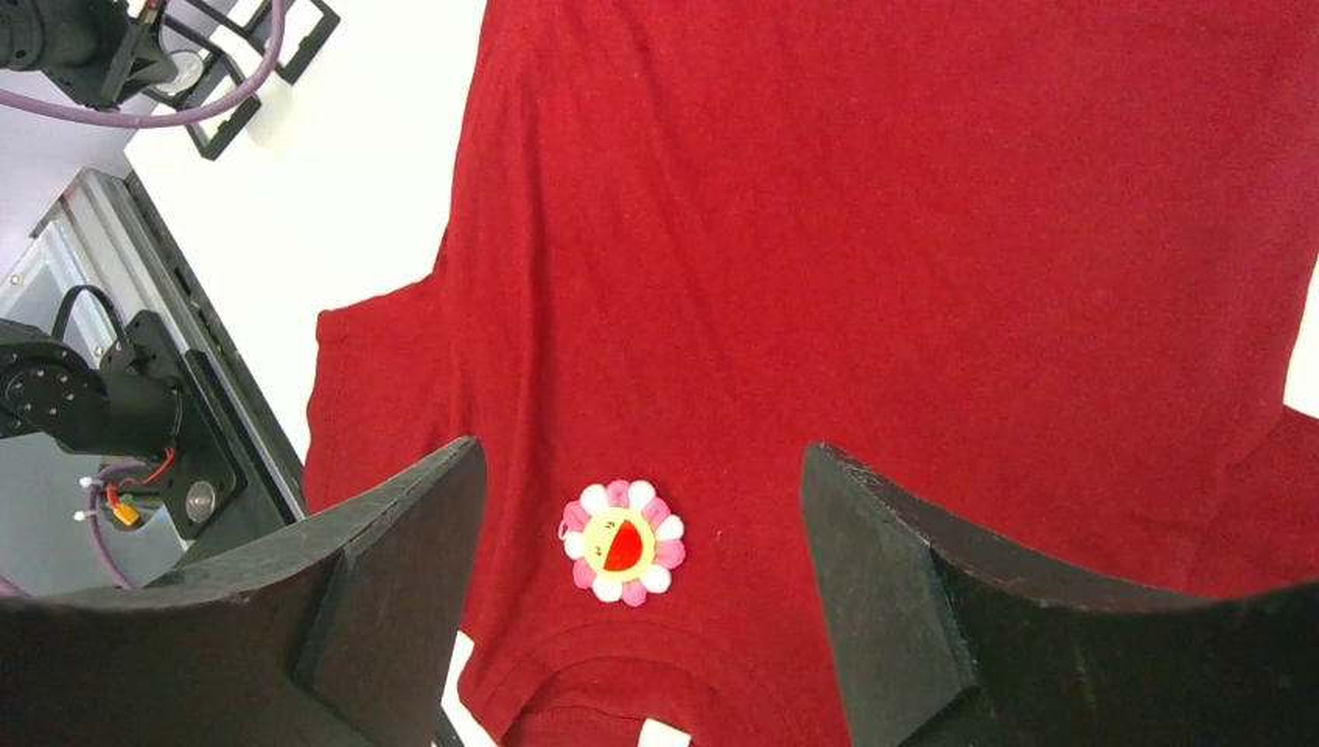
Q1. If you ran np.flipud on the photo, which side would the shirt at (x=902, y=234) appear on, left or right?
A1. Right

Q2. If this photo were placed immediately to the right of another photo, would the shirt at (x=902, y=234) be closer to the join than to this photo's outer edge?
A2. No

